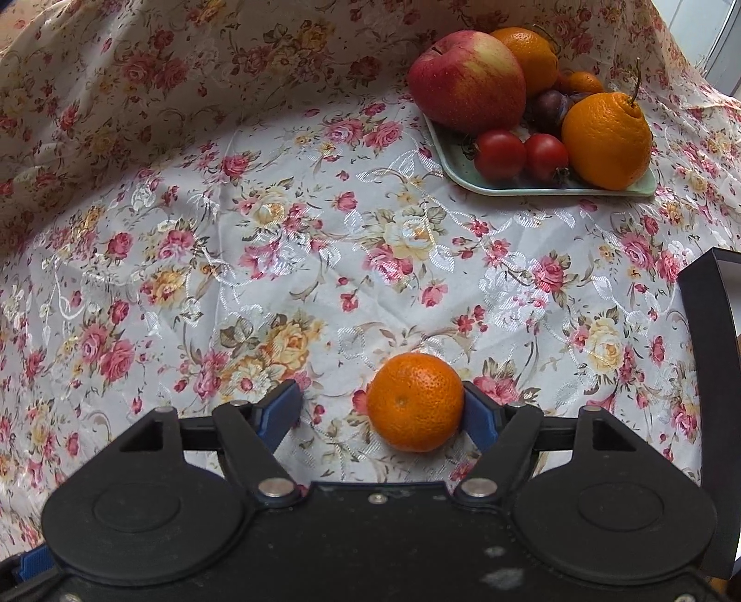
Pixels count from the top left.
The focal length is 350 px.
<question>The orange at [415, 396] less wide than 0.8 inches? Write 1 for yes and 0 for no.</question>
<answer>0</answer>
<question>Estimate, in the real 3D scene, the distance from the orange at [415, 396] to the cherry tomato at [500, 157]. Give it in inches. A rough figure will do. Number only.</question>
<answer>6</answer>
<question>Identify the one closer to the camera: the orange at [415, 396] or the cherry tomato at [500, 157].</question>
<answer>orange</answer>
